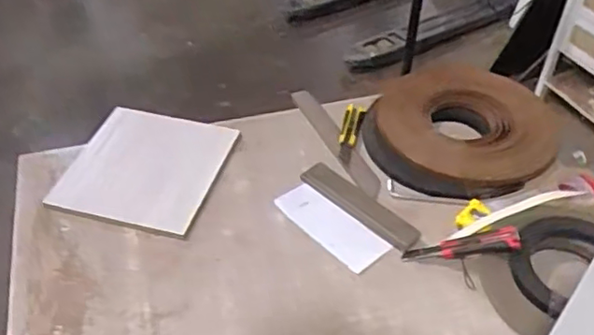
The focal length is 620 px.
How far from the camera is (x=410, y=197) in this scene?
1125 mm

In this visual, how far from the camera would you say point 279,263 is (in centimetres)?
101.3

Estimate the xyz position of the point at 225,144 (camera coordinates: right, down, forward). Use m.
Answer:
(-0.137, -0.044, 1.189)

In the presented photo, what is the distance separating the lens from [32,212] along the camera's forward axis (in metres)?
1.066

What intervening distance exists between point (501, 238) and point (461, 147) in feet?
0.936

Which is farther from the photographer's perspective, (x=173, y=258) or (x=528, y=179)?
(x=528, y=179)

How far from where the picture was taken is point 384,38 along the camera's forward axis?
2.849 m

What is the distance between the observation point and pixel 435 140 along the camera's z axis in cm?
124.3

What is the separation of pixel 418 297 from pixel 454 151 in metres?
0.360

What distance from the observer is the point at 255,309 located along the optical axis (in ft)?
3.123

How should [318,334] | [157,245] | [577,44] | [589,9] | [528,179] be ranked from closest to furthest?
[318,334], [157,245], [528,179], [589,9], [577,44]

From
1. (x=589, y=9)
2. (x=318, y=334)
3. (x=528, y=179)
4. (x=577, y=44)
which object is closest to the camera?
(x=318, y=334)

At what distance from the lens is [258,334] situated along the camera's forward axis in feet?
3.020

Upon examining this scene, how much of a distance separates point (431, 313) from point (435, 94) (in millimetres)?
524

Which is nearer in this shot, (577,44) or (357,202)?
(357,202)

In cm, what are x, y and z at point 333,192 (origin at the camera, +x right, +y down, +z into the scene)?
(6.6, 4.4, 111.5)

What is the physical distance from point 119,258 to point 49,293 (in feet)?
0.380

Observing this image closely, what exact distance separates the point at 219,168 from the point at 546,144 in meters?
0.663

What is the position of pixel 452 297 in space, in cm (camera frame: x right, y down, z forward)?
(24.1, 20.1, 96.4)

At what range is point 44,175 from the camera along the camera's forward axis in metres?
1.108

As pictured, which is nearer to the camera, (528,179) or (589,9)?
(528,179)

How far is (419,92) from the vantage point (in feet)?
4.437

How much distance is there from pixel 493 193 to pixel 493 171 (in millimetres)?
47
